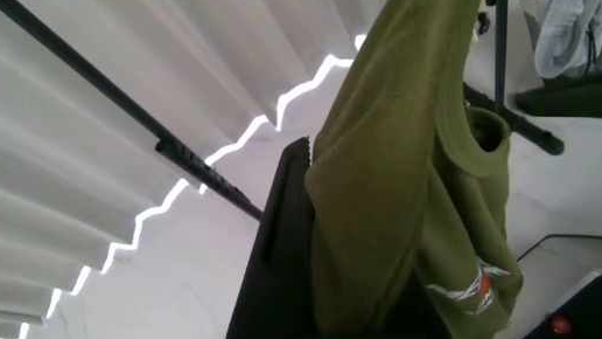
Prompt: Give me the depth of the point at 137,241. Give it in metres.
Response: 1.562 metres

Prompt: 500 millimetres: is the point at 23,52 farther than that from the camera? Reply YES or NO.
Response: YES

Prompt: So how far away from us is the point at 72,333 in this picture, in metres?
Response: 1.475 metres

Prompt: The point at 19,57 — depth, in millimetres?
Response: 967 millimetres

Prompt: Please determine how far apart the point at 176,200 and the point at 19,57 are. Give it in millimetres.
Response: 785 millimetres

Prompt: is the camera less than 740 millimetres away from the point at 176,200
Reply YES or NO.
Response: NO

